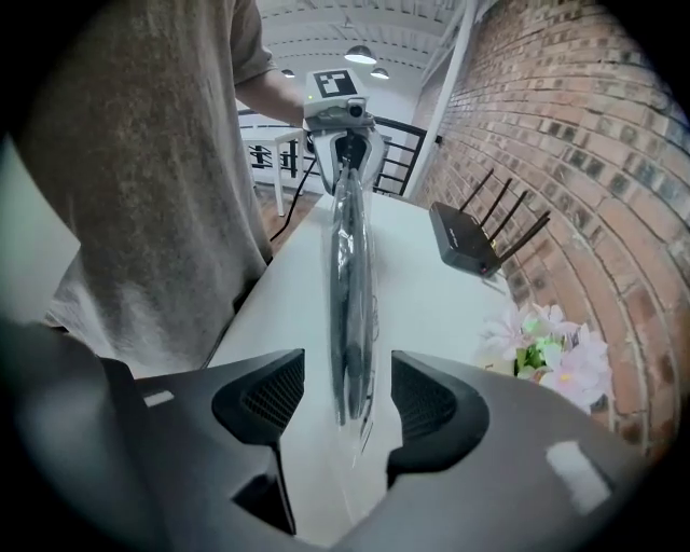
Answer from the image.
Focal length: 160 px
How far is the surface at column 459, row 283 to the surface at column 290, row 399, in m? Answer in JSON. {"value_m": 0.392}
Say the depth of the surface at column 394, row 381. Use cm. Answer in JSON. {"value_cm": 8.7}
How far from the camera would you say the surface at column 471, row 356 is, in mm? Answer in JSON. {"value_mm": 233}
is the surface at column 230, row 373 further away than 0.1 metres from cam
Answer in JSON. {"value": false}
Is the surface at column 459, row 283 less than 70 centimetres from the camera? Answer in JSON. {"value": true}
